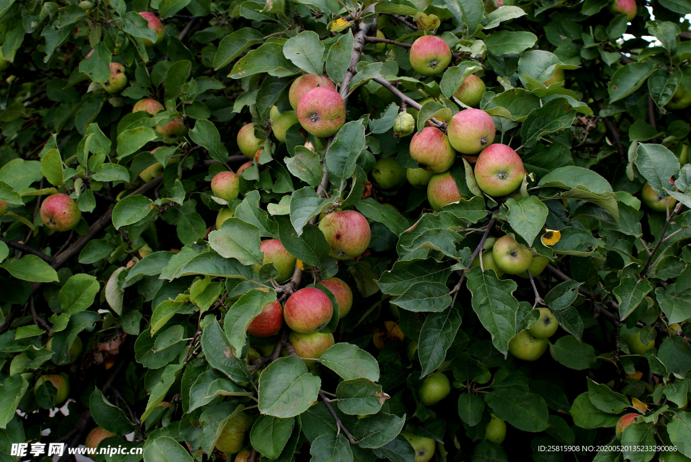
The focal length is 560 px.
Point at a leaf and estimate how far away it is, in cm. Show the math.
Location: (287, 388)
Edge pixels: (261, 412), (307, 369)
Span in pixels = √((307 − 261)² + (412 − 369)²) = 63 px
True span ≈ 6.9 cm
Distance from the camera = focal length × true span ÷ span in pixels = 560 × 6.9 ÷ 63 = 61.3 cm
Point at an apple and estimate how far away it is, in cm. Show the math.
Location: (345, 233)
Edge pixels: (332, 212), (360, 254)
Span in pixels = √((360 − 332)² + (254 − 212)²) = 50 px
True span ≈ 6.4 cm
Distance from the camera = focal length × true span ÷ span in pixels = 560 × 6.4 ÷ 50 = 71.7 cm
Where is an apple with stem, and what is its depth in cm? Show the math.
Location: (308, 311)
Edge pixels: (285, 319), (330, 301)
Span in pixels = √((330 − 285)² + (319 − 301)²) = 48 px
True span ≈ 5.8 cm
Distance from the camera = focal length × true span ÷ span in pixels = 560 × 5.8 ÷ 48 = 67.7 cm
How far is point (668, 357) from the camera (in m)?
0.767
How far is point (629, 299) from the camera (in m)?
0.724
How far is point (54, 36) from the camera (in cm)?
99.8
